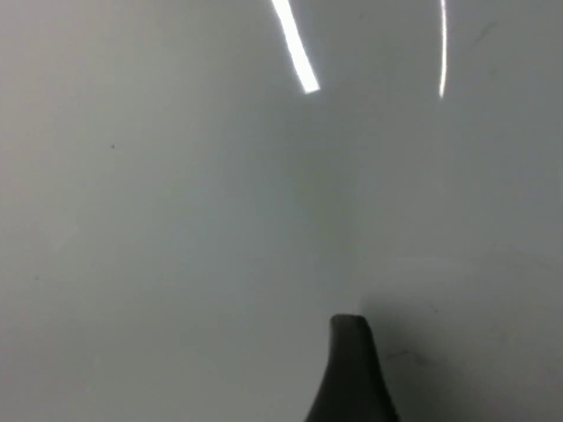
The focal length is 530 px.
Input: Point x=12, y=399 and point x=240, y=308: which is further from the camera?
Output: point x=12, y=399
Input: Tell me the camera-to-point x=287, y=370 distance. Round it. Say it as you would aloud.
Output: five inches
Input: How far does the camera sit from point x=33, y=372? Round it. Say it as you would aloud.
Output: seven inches
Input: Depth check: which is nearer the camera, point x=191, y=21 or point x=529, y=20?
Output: point x=529, y=20
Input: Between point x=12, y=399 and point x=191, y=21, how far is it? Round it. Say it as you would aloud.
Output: five inches
